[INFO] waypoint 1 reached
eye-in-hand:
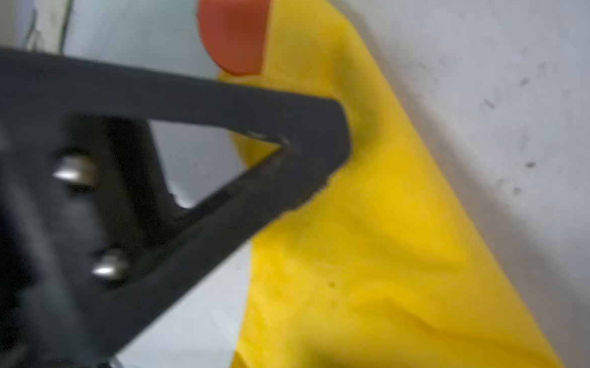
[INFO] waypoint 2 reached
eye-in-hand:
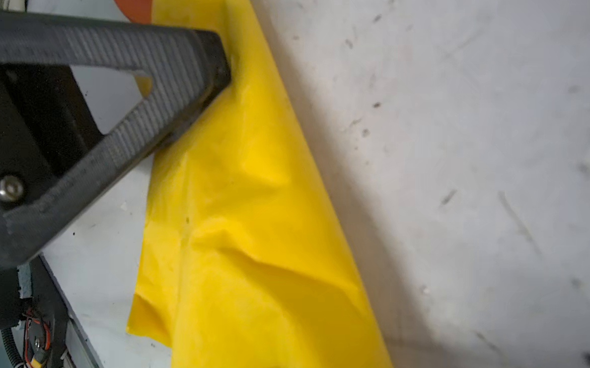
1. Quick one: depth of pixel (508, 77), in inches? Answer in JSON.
{"value_in": 2.7}
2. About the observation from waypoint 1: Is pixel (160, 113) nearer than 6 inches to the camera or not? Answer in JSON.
{"value": true}
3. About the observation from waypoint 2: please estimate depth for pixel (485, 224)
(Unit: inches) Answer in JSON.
{"value_in": 2.7}
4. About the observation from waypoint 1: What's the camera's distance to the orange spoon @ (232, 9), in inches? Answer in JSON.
{"value_in": 5.2}
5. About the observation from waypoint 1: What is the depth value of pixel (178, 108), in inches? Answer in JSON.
{"value_in": 2.9}
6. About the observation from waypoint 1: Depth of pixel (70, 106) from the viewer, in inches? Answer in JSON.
{"value_in": 2.5}
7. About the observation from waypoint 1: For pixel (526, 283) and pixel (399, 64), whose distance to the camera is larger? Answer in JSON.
{"value": "pixel (399, 64)"}
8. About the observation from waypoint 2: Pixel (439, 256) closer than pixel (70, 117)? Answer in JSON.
{"value": true}
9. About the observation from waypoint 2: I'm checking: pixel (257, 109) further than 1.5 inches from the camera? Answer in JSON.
{"value": true}
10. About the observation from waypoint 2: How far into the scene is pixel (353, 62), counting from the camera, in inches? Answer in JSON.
{"value_in": 3.5}
